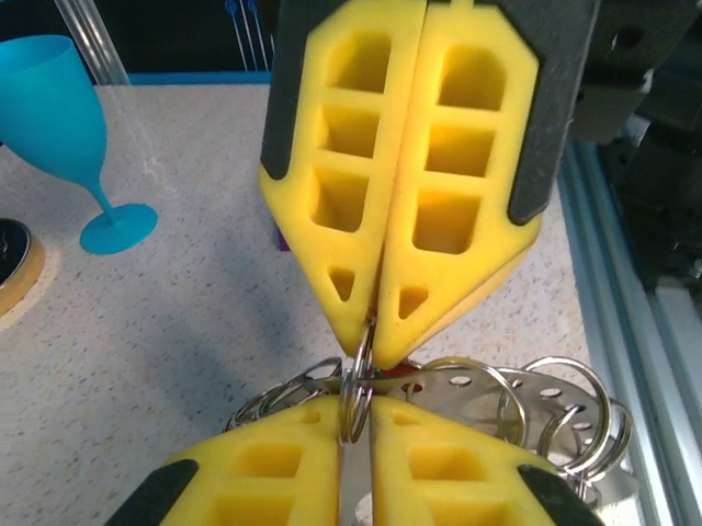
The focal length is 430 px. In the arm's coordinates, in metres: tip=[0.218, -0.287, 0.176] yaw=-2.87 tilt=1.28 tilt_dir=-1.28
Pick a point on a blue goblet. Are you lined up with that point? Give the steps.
Blue goblet: pixel (52, 119)
Going straight down, the gripper lands at: (356, 419)
Gap right in the image ≈ -0.223 m
Gap up in the image ≈ 0.246 m
Image right, in the arm's axes = (cos(yaw), sin(yaw)) = (cos(-2.87), sin(-2.87)) = (-0.963, -0.268)
Image up, in the arm's axes = (-sin(yaw), cos(yaw)) = (0.268, -0.963)
Move = gap right × image right + gap up × image up = -0.223 × (-0.963, -0.268) + 0.246 × (0.268, -0.963) = (0.281, -0.177) m
New position = tip + move = (0.218, -0.287) + (0.281, -0.177) = (0.499, -0.464) m
Length of the move = √(0.281² + (-0.177)²) = 0.332 m
Lined up (within 0.02 m)? 0.332 ≥ 0.02, so no
